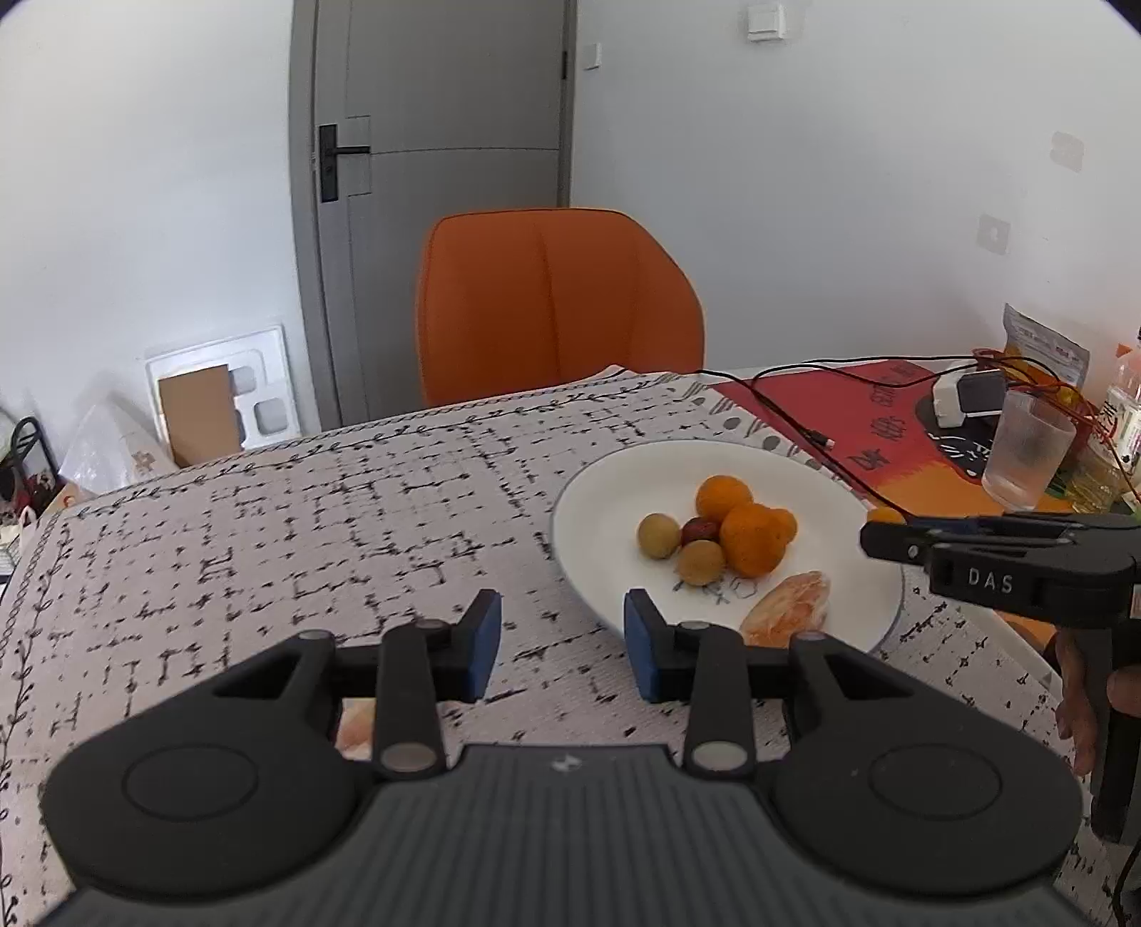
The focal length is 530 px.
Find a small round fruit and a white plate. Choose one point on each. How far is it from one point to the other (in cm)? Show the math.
Small round fruit: pixel (659, 535), depth ~ 30.2 cm
White plate: pixel (600, 510), depth ~ 31.8 cm
Gap across the image ~ 3.7 cm
Depth gap = 31.8 - 30.2 = 1.6 cm
Straight-line distance = sqrt(gap across the image**2 + depth gap**2) = sqrt(3.7**2 + 1.6**2) = 4.0 cm
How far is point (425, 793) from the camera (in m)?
0.052
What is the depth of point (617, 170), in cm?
134.4
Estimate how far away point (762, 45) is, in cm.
77.0
